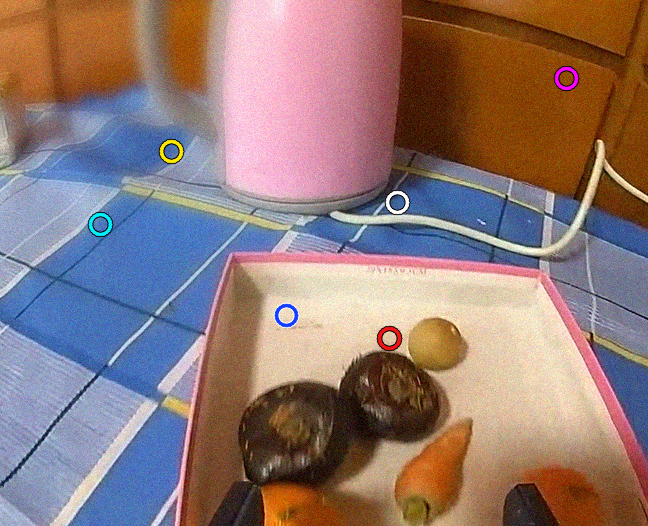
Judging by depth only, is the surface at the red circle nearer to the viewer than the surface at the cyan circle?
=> Yes
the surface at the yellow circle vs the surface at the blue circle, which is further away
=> surface at the yellow circle
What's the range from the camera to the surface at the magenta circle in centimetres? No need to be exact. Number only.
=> 40
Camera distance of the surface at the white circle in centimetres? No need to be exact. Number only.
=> 39
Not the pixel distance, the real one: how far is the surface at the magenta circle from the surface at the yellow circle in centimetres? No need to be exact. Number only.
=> 39
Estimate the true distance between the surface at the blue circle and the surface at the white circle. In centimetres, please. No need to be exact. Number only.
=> 17
